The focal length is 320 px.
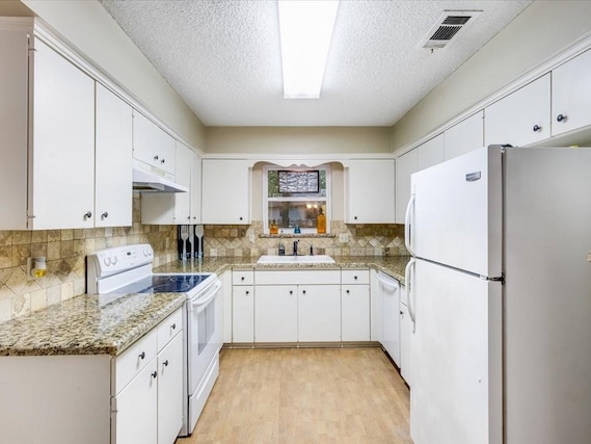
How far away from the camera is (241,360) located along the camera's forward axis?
10.0 ft

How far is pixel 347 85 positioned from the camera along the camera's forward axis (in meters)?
2.61

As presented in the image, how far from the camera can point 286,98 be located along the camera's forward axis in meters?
2.82

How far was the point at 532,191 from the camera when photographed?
3.98 feet

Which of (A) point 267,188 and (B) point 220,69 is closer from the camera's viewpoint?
(B) point 220,69

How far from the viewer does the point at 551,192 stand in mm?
1219

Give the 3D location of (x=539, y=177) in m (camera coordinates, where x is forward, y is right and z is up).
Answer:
(1.22, 0.91, 0.17)

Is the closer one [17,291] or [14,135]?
[14,135]

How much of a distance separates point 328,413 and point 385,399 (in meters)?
0.47

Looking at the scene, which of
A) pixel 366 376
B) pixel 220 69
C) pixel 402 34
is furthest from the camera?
pixel 366 376

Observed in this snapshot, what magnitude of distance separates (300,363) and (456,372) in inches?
72.9

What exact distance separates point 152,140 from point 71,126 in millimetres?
902

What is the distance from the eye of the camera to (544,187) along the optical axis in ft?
3.99

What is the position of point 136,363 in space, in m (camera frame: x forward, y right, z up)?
(1.35, -0.67, -0.60)

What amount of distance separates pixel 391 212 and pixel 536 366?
2.55 m

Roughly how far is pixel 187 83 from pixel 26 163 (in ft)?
5.45

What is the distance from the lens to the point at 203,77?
2.46 metres

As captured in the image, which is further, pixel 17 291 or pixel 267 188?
pixel 267 188

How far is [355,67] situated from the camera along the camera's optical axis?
2.28 metres

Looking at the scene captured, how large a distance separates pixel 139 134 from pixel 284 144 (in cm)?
192

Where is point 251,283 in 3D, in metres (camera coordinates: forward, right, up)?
(3.27, -0.45, -0.63)

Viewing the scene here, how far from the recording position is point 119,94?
180cm

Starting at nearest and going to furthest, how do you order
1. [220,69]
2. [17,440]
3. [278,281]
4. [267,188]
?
[17,440] → [220,69] → [278,281] → [267,188]
